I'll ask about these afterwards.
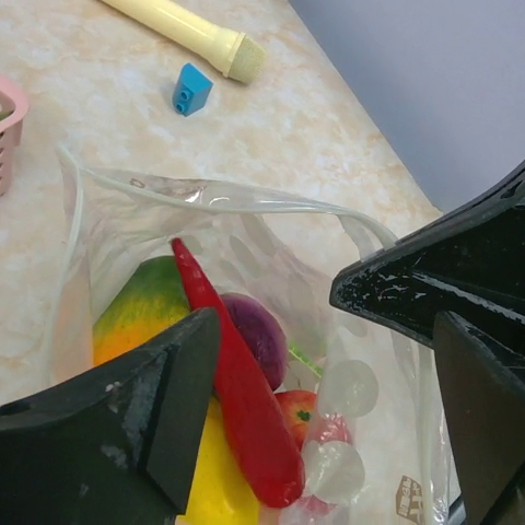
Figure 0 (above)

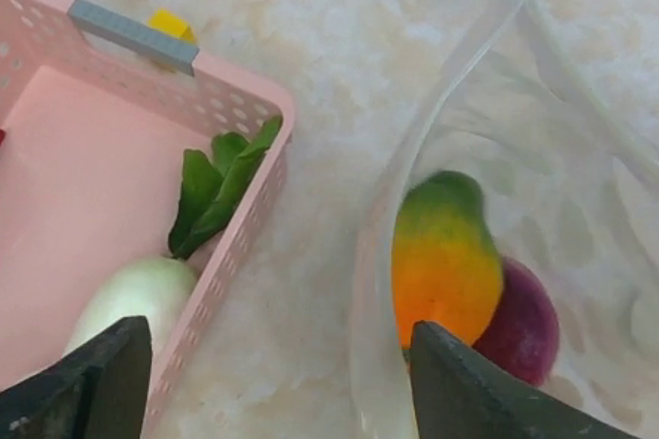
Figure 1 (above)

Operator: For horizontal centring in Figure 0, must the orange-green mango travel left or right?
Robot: right
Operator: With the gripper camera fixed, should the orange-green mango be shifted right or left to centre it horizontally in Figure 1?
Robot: left
